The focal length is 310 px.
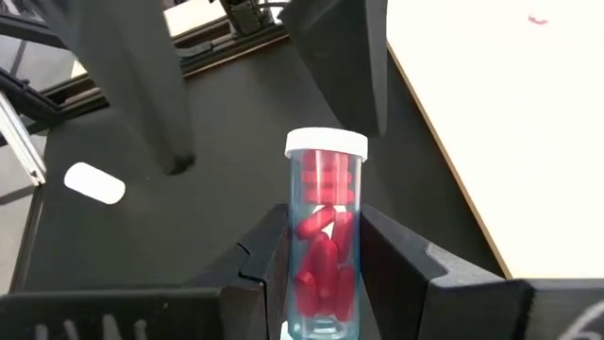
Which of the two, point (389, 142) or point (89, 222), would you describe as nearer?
point (389, 142)

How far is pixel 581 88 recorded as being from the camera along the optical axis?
0.252 m

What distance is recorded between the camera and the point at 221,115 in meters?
0.420

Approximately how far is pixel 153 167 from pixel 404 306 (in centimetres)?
41.1

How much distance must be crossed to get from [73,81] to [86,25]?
1.986 feet

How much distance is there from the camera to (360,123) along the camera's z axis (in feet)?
0.334

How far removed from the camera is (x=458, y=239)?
10.73 inches

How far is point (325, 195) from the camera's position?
8.9 cm

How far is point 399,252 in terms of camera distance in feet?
0.226

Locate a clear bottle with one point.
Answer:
[325, 243]

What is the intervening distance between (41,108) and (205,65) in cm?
27.3

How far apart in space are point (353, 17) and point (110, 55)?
0.075 m

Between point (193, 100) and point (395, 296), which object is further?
point (193, 100)

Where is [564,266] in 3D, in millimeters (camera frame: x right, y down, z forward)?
(179, 68, 205)

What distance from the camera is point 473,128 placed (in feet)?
0.868

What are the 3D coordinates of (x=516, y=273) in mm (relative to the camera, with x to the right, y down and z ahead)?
(150, 74, 210)

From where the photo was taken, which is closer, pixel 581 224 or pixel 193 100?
pixel 581 224

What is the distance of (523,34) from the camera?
289 millimetres
